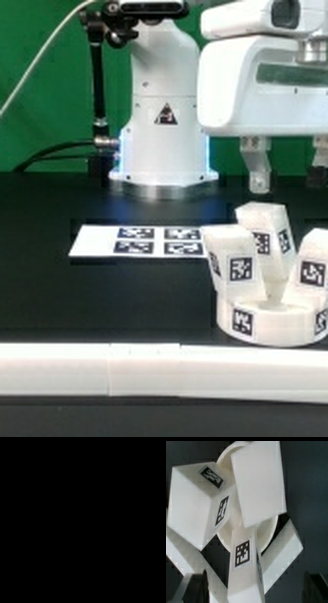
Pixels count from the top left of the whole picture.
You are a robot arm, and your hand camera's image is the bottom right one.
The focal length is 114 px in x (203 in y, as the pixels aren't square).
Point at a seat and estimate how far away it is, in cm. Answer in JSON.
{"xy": [238, 455], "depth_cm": 8.4}
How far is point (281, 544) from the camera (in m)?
0.18
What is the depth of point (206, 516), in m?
0.10
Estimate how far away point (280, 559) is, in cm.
18.1
